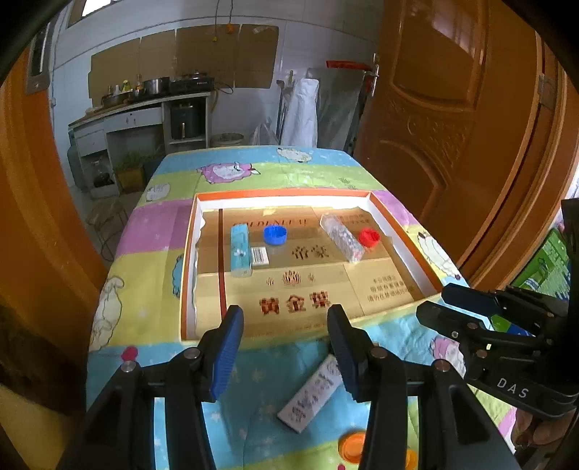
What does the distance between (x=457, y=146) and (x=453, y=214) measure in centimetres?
21.1

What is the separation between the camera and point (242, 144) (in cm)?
160.0

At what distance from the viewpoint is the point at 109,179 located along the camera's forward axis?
4.487 feet

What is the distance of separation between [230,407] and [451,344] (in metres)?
0.259

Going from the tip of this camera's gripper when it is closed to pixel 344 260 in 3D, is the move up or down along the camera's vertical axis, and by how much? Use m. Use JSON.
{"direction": "up", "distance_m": 0.024}

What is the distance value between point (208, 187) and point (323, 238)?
236 millimetres

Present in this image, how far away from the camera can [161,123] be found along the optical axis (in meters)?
1.179

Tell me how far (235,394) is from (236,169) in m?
0.422

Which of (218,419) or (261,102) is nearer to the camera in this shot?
(218,419)

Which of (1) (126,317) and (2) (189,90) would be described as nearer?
(1) (126,317)

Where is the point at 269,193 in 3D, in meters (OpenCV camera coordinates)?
(-0.027, -0.090, 0.330)

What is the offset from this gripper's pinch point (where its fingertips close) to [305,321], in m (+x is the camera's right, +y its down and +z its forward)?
(0.019, 0.035, 0.087)

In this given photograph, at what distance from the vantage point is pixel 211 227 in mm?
299

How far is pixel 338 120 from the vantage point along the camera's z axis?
134.1cm

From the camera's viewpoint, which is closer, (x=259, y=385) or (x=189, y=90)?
(x=259, y=385)

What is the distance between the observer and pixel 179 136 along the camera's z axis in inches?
53.39

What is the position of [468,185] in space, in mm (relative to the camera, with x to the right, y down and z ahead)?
(512, -190, 450)

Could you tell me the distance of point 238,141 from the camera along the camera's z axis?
5.262 feet

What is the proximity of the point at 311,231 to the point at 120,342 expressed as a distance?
27.6cm

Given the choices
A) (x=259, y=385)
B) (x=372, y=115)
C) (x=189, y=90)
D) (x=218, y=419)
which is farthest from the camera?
(x=189, y=90)

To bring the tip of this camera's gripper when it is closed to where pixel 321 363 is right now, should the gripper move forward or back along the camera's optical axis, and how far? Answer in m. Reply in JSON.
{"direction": "forward", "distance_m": 0.056}

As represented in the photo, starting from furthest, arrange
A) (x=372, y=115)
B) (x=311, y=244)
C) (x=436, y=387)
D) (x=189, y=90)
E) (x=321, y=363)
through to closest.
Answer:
(x=189, y=90) → (x=372, y=115) → (x=311, y=244) → (x=321, y=363) → (x=436, y=387)

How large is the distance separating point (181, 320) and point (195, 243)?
124 millimetres

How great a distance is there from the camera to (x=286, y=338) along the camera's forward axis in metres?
0.182

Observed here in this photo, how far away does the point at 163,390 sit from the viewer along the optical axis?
62 mm

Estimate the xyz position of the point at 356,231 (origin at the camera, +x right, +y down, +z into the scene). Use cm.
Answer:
(10.6, -3.2, 32.7)

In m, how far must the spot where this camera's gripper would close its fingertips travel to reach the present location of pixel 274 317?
0.091
